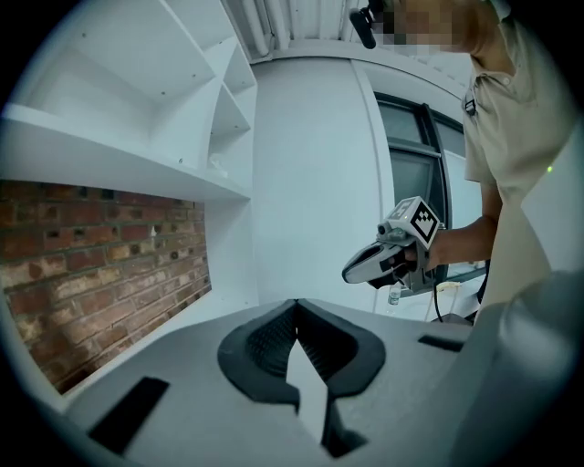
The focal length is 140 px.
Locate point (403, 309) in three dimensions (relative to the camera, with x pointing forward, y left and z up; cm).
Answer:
(93.1, -97.3, -68.2)

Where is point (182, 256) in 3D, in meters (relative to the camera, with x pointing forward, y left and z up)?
(0.518, 0.503, -0.109)

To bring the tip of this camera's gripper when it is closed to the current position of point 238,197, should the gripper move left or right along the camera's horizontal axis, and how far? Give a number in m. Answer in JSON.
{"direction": "left", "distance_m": 0.226}

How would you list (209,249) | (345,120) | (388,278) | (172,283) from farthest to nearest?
(345,120) → (209,249) → (172,283) → (388,278)

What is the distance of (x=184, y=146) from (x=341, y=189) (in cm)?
80.3

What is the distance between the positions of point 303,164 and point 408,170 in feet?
4.01

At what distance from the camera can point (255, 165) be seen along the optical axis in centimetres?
83.7

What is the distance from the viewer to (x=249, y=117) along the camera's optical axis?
506 mm

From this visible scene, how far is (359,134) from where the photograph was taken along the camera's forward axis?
2.585ft

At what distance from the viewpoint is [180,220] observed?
0.51 m

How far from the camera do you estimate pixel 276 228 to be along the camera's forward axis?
0.85 m

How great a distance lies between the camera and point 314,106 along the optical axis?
0.79m

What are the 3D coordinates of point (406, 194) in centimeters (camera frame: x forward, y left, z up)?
(120.3, -120.3, 40.5)

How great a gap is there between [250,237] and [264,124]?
83.0 cm

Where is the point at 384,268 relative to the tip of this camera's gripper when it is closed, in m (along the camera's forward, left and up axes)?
(0.077, -0.133, -0.002)

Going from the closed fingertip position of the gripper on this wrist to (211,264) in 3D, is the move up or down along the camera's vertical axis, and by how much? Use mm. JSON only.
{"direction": "down", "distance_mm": 97}

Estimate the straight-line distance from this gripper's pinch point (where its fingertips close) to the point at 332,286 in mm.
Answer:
845

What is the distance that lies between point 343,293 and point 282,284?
0.42 m

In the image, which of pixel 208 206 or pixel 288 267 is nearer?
pixel 208 206

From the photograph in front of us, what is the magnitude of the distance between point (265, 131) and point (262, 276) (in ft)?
3.26

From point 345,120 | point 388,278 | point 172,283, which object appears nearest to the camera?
point 388,278

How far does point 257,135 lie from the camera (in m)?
0.83

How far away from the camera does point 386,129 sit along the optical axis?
113.8 centimetres

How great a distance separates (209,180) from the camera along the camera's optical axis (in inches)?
11.43

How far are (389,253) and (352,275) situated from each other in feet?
0.23

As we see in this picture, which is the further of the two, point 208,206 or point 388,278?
point 208,206
